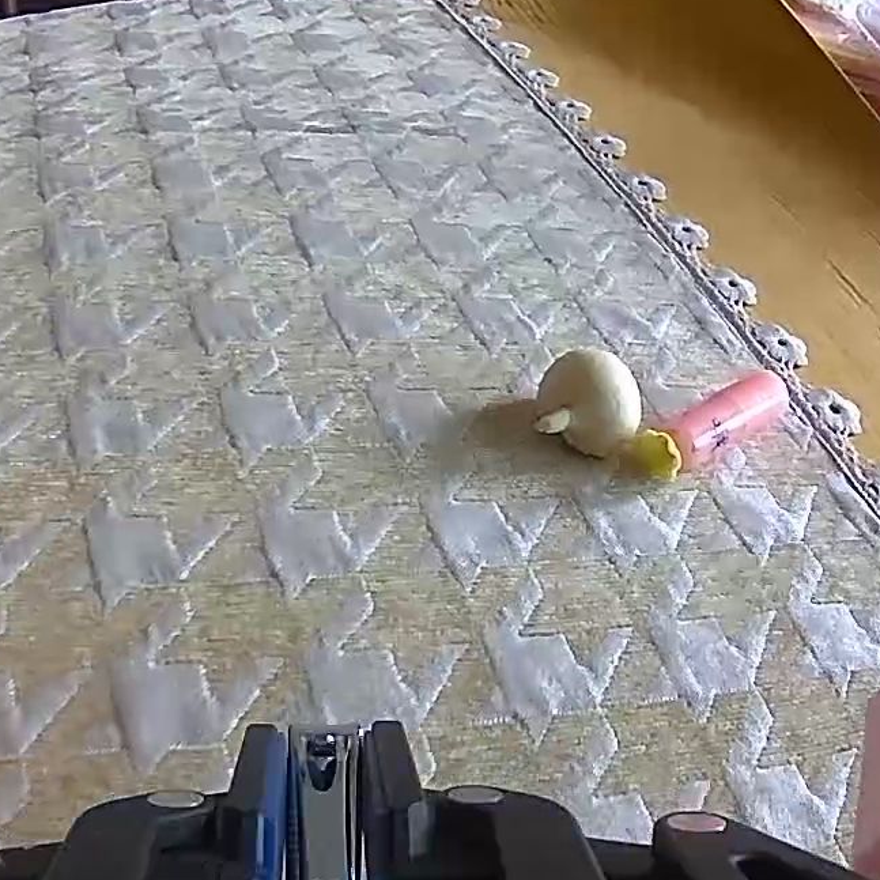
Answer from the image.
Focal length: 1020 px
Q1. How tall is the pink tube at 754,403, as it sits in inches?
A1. 0.7

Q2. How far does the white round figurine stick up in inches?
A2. 0.9

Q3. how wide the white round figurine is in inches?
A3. 1.2

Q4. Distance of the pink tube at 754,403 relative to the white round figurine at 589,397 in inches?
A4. 2.2

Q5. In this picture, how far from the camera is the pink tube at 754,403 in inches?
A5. 11.3

